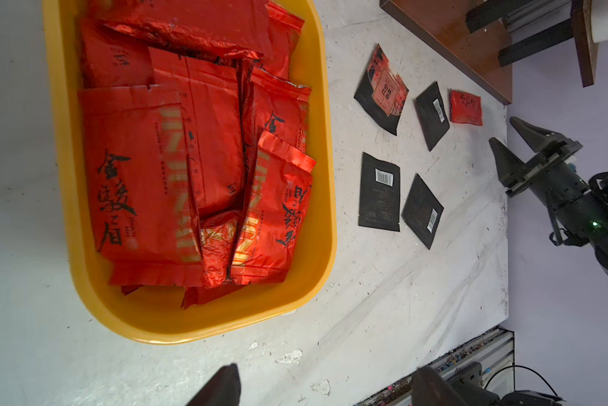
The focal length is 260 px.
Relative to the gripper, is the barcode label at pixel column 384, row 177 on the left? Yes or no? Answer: no
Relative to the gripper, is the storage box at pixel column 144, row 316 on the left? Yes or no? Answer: yes
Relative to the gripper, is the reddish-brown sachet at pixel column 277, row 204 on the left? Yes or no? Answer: yes
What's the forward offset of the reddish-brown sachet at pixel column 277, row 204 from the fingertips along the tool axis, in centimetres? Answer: about 13 cm
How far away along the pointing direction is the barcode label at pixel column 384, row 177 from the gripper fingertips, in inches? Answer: about 11 in
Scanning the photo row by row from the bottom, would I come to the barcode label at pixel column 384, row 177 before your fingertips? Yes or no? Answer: no
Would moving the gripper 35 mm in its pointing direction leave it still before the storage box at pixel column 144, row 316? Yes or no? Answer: yes
